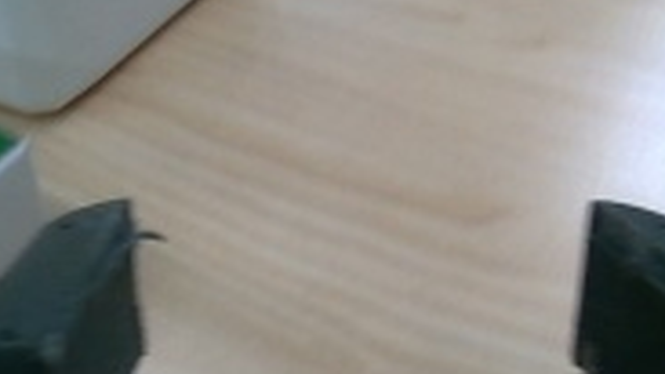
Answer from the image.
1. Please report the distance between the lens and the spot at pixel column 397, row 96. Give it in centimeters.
The camera is 27.5 centimeters from the spot at pixel column 397, row 96.
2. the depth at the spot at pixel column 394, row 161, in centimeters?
The spot at pixel column 394, row 161 sits about 25.0 centimeters away.
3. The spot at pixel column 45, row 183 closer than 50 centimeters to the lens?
yes
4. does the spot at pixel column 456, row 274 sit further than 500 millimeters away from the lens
no
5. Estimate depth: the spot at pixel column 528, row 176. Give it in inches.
9.8 inches from the camera.
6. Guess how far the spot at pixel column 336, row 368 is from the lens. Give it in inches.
About 7.5 inches.
